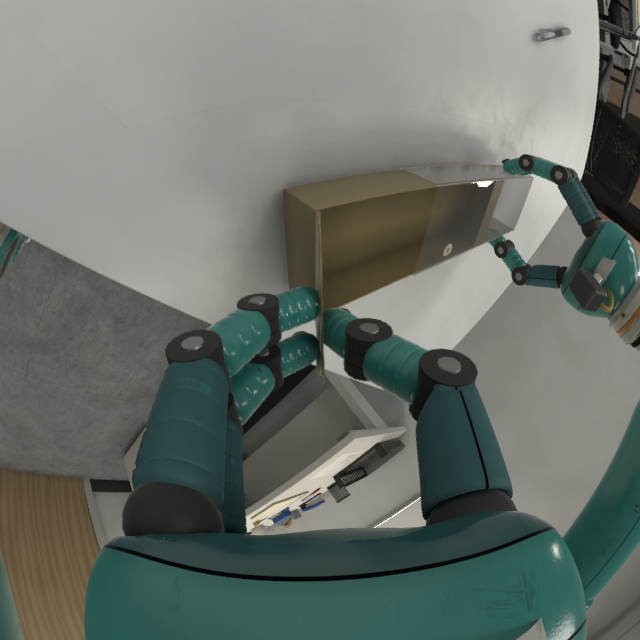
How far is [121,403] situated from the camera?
1.102m

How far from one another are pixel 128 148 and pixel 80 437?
1.720m

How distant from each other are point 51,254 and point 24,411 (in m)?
0.859

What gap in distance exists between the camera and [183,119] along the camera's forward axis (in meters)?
0.083

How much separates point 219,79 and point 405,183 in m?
0.110

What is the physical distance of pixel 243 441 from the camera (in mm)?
1765

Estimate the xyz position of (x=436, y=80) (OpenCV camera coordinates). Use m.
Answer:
(0.074, -0.153, 0.123)

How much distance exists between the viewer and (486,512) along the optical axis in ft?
0.117

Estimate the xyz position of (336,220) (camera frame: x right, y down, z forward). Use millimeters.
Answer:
(10, -60, 162)

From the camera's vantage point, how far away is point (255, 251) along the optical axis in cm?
14.9

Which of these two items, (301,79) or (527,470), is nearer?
(301,79)

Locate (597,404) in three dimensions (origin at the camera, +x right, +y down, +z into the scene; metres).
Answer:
(1.333, 0.406, 0.838)

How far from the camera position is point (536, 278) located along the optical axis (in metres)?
0.217

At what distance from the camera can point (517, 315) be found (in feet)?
3.928

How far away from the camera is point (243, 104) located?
3.61 inches

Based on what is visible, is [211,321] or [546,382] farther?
[546,382]

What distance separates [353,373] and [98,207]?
0.416 feet

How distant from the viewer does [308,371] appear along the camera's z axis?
5.534 ft

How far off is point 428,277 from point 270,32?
26.3cm

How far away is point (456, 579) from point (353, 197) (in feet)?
0.444

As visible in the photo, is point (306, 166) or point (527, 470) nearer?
point (306, 166)

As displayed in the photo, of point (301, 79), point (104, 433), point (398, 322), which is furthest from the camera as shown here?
point (104, 433)

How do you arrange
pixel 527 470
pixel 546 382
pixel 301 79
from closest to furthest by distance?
pixel 301 79 < pixel 527 470 < pixel 546 382
